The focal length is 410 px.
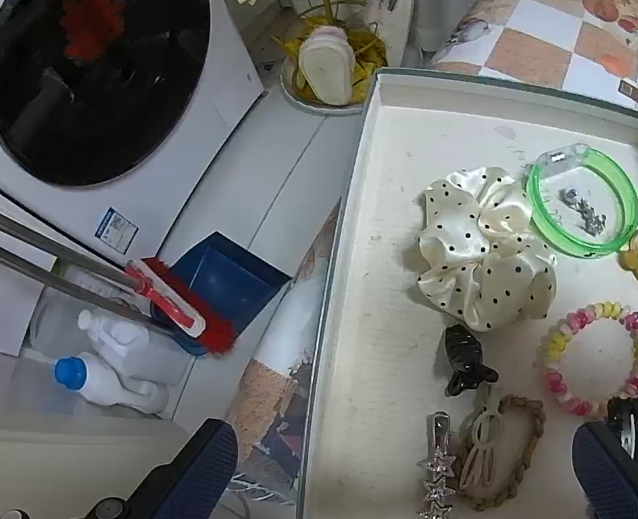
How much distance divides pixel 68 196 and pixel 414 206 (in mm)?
683

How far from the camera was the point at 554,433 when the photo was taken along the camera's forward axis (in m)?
0.173

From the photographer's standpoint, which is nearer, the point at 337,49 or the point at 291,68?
the point at 337,49

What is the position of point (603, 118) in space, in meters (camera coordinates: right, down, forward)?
(0.187, -0.105, 0.217)

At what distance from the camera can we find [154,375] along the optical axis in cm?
77.5

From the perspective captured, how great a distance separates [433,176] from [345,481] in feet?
0.615

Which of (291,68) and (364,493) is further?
(291,68)

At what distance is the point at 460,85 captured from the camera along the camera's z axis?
23.8cm

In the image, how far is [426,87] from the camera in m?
0.247

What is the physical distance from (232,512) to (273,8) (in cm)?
144.4

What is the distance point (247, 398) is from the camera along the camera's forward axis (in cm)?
23.2

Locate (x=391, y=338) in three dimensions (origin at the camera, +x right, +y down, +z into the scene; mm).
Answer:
(39, 43, 214)

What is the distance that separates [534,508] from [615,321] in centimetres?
11.8

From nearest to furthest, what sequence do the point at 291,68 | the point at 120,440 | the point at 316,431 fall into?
the point at 316,431
the point at 120,440
the point at 291,68

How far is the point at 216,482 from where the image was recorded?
87 mm

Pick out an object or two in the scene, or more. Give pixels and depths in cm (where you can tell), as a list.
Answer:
- washing machine [72, 48]
- pink-and-yellow bead bracelet [597, 357]
- shallow white box [348, 318]: 22.5 cm
- green bangle [583, 203]
- polka-dot scrunchie [482, 245]: 18.4 cm

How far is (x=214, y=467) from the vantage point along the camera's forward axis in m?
0.087

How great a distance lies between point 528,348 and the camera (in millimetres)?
193
